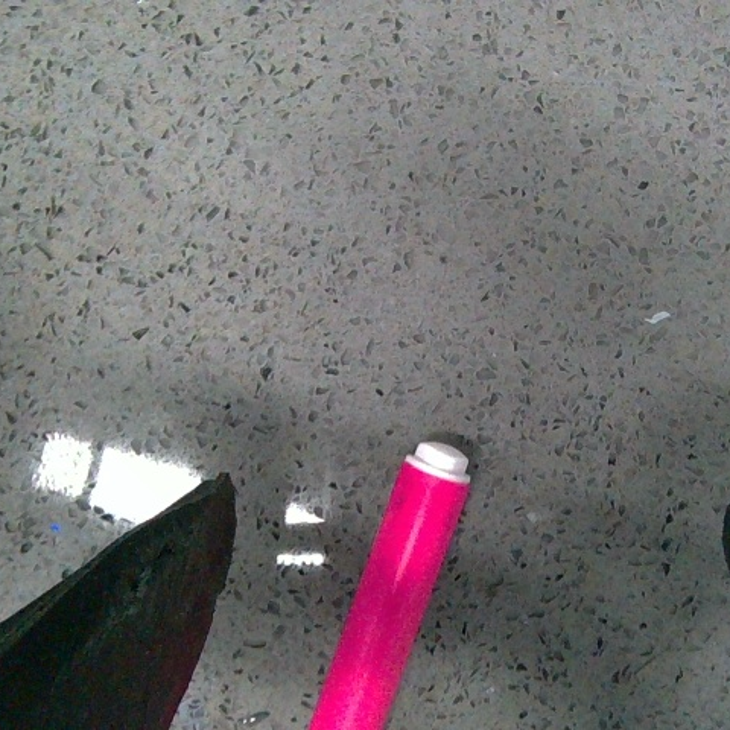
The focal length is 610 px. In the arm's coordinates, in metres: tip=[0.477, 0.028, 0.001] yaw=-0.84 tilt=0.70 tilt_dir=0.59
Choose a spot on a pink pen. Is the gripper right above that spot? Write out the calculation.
Pink pen: pixel (390, 604)
Going straight down, the gripper lands at: (456, 501)
Offset right in the picture ≈ -0.013 m
Offset up in the picture ≈ -0.022 m
Picture right, in the arm's axes = (cos(yaw), sin(yaw)) = (cos(-0.84), sin(-0.84)) = (0.667, -0.745)
Picture up, in the arm's axes = (-sin(yaw), cos(yaw)) = (0.745, 0.667)
Move = offset right · picture right + offset up · picture up = -0.013 · (0.667, -0.745) + (-0.022) · (0.745, 0.667) = (-0.025, -0.005) m
Goal = tip + move = (0.477, 0.028) + (-0.025, -0.005) = (0.452, 0.023) m
Distance to move = √((-0.025)² + (-0.005)²) = 0.025 m
Lined up (within 0.02 m)? 0.025 ≥ 0.02, so no
